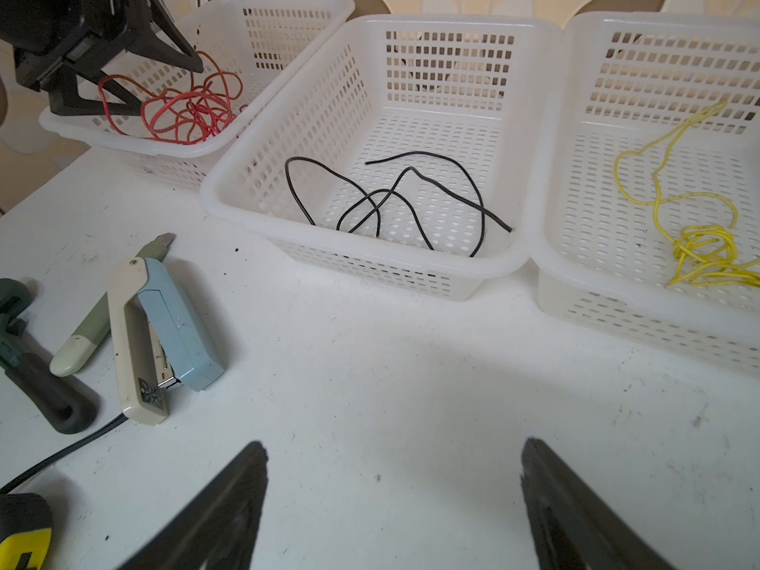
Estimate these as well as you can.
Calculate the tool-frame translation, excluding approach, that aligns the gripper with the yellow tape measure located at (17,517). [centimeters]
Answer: Left by 25.2cm, down by 14.4cm.
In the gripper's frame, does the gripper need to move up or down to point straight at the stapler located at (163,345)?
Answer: Down.
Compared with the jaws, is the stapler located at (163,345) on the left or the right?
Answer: Left.
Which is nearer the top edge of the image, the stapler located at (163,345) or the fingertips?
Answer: The stapler located at (163,345).
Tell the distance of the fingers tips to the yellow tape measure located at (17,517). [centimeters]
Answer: 29.8cm.
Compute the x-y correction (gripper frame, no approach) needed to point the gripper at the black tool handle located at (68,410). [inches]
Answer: Left by 10.8in, down by 5.1in.
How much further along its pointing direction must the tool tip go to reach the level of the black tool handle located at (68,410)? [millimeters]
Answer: 136mm.
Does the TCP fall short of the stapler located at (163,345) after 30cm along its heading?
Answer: Nope.
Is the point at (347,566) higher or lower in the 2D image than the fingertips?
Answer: Lower.
